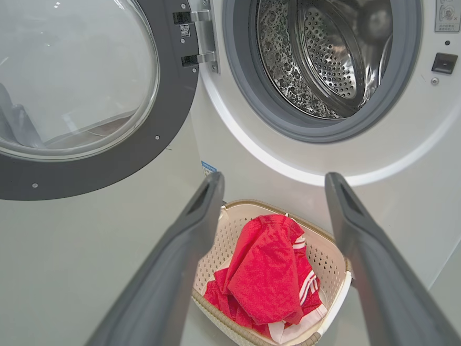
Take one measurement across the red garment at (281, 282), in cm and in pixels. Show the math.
Actual span: about 19.8 cm
Opposite edges: (234, 252), (319, 306)
Apparent span = sqrt((319 - 234)^2 + (306 - 252)^2) = 101 px
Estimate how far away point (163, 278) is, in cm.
6.4
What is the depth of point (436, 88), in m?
0.304
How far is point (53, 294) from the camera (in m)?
0.551
